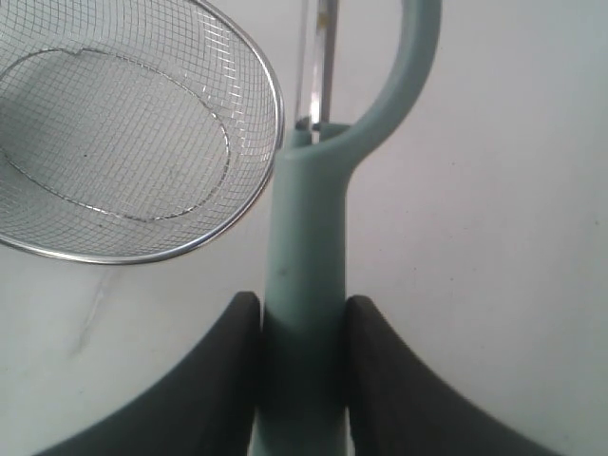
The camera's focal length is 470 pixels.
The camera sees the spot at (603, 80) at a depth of 375 mm.
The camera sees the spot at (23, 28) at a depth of 403 mm.
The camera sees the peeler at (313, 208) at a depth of 107 mm.
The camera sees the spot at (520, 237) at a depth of 344 mm.
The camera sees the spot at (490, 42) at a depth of 392 mm.
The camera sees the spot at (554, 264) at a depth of 337 mm.
